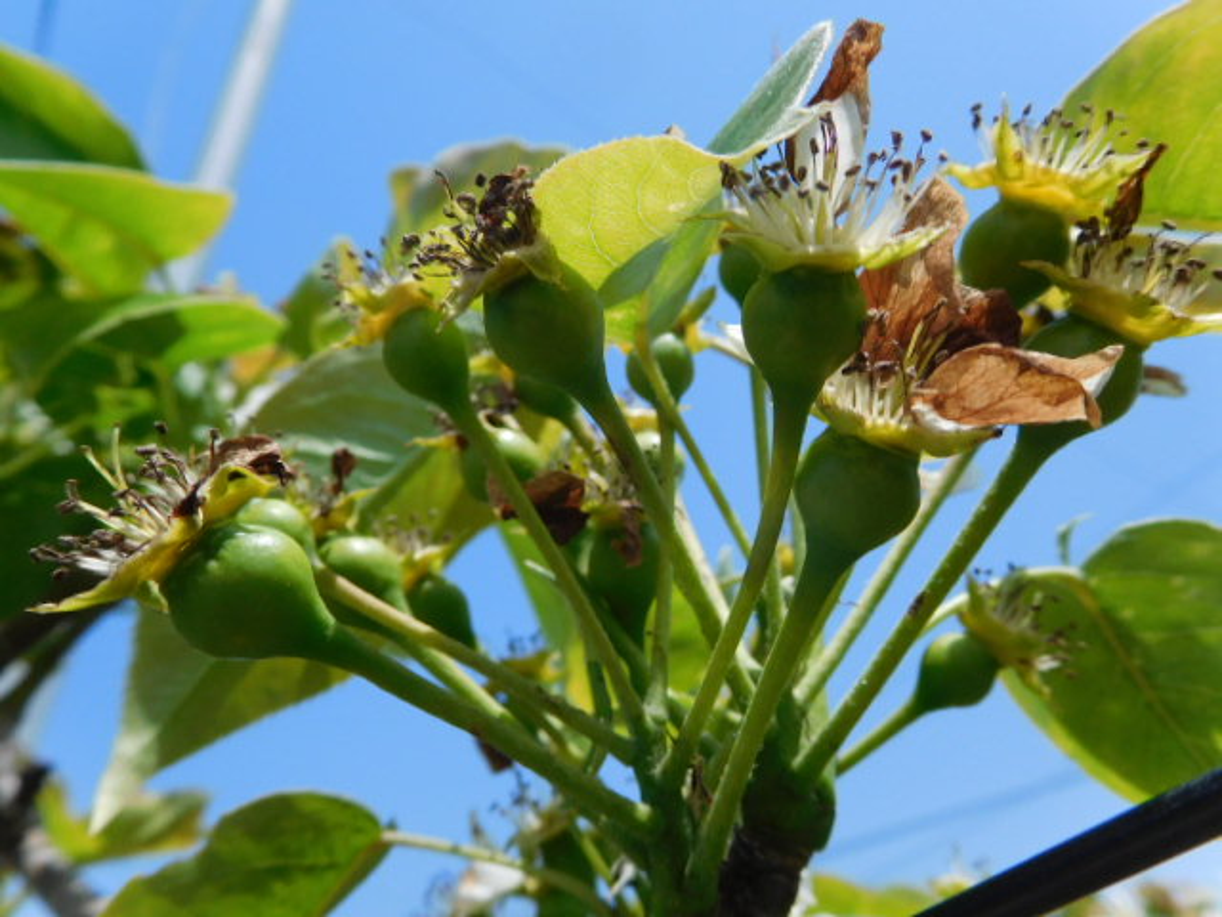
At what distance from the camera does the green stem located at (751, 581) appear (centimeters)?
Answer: 16.9
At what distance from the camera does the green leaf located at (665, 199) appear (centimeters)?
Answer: 17.1
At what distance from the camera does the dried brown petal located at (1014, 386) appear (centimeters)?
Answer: 15.7
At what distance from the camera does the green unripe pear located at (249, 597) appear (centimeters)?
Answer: 17.3
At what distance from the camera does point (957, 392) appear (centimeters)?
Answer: 15.9
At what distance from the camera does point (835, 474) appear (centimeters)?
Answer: 16.4
